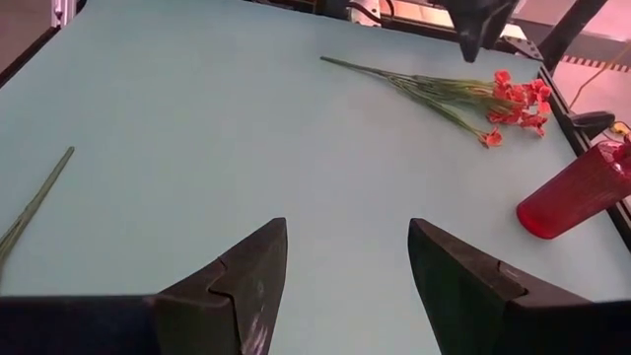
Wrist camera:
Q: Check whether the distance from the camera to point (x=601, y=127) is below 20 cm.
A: no
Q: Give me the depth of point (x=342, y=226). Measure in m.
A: 0.33 m
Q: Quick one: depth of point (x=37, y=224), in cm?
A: 28 cm
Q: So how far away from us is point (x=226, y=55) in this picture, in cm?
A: 45 cm
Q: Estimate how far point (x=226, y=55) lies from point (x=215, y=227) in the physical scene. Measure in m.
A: 0.27 m
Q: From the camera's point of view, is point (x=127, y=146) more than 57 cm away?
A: no
